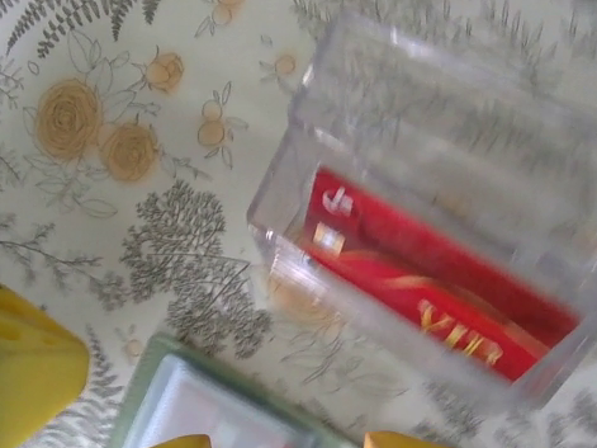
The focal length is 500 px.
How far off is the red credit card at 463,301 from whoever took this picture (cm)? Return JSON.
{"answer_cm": 14.9}
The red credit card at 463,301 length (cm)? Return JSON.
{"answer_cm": 8.4}
